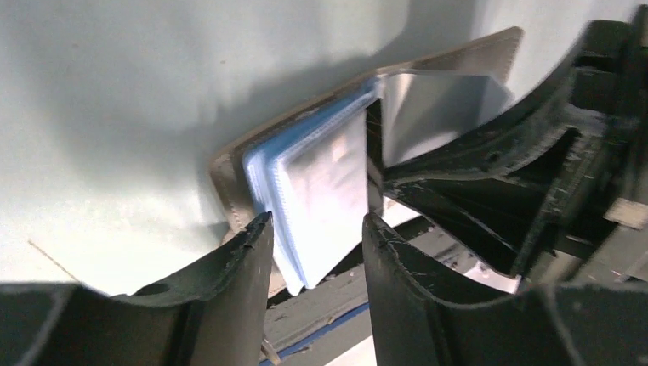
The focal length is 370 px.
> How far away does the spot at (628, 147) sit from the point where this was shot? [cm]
9.7 centimeters
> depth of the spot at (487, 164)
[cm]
13.7 centimeters
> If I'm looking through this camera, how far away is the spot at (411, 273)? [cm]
8.7 centimeters
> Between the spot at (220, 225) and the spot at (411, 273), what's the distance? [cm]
9.4 centimeters
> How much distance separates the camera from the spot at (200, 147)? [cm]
12.8 centimeters
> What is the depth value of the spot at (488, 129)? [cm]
15.2 centimeters
